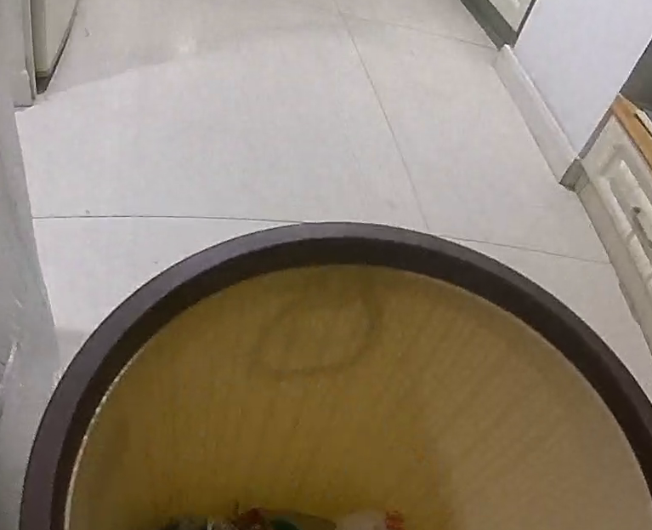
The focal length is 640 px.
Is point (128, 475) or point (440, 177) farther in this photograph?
point (440, 177)

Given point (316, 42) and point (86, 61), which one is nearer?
point (86, 61)

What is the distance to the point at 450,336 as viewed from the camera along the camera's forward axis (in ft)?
0.95

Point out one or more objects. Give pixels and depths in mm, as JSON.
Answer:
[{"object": "floor", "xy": [277, 102], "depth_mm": 1207}]

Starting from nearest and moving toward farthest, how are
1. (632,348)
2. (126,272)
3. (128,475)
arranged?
(128,475), (126,272), (632,348)

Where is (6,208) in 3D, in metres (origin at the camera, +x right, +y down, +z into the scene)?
(-0.187, -0.043, 0.349)

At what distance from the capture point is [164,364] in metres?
0.23

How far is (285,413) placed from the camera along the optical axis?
32.1 centimetres

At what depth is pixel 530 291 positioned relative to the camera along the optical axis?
0.26 meters

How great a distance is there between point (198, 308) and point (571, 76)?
4.207 ft

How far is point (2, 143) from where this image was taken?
0.33 metres

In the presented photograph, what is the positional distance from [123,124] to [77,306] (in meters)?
0.41

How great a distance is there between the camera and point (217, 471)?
329mm

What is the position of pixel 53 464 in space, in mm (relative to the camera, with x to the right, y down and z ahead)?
(-78, 55, 164)

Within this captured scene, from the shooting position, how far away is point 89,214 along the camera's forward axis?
0.91 m

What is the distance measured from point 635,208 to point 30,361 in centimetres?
105.8

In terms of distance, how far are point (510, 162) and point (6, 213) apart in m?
1.12

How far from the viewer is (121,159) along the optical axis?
100.3cm
